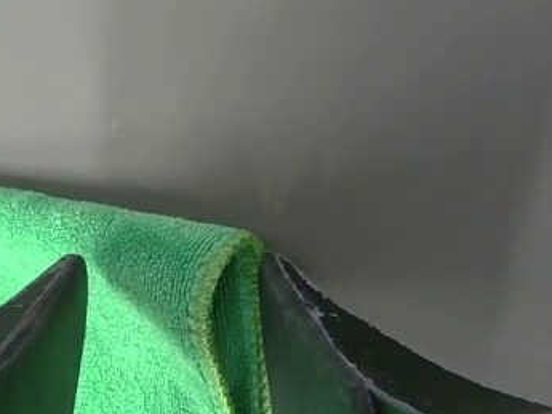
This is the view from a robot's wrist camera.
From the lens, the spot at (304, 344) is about 10 centimeters away.
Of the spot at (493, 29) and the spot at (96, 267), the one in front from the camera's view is the spot at (493, 29).
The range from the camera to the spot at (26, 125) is 17 centimeters.
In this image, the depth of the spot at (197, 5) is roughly 14 centimeters.
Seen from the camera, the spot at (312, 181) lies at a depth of 14 centimeters.
